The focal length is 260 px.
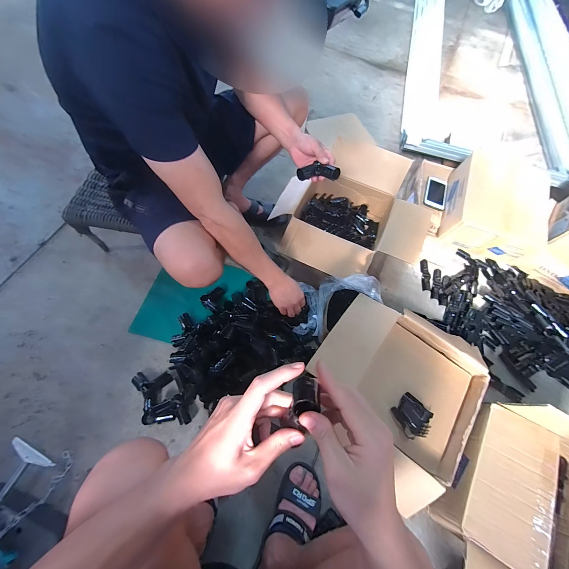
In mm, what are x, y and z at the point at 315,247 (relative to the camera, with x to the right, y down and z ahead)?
(105, -124, 878)

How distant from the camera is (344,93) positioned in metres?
1.49

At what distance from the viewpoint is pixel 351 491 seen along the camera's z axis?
0.777ft

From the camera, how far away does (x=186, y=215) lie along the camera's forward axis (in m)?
0.58

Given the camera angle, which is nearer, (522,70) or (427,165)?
(427,165)

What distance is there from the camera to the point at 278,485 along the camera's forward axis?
683 millimetres

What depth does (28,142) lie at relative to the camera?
107.2 cm

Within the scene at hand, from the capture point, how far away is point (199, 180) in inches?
20.01

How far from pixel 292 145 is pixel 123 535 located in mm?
798

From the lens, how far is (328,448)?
252 mm

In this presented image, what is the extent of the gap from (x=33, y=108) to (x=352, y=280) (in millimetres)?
1504

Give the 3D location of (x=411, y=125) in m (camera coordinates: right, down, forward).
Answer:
(0.605, -0.760, 1.245)

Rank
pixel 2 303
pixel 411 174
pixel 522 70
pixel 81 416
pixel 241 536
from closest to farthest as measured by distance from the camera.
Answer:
pixel 241 536, pixel 81 416, pixel 2 303, pixel 411 174, pixel 522 70

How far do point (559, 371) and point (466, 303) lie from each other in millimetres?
325

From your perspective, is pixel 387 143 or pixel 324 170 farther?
pixel 387 143

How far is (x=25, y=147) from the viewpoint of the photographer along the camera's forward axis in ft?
3.46

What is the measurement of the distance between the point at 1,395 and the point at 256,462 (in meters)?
0.87

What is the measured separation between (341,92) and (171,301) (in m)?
1.49

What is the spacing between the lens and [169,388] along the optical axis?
75.5 centimetres

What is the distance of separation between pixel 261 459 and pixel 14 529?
701 millimetres

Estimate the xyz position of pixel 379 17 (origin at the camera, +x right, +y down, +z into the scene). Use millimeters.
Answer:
(671, -1884, 1840)

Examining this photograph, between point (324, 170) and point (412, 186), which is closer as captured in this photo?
point (324, 170)

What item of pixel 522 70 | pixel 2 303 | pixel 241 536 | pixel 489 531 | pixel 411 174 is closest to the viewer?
pixel 489 531
